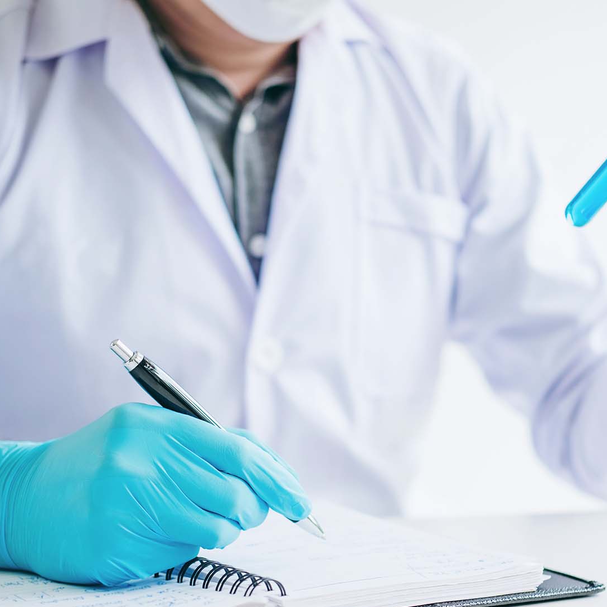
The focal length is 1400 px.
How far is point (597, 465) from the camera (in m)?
1.03
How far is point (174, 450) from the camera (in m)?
0.67
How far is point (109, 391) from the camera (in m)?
0.98
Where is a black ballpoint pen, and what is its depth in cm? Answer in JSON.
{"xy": [179, 401], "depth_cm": 69.0}
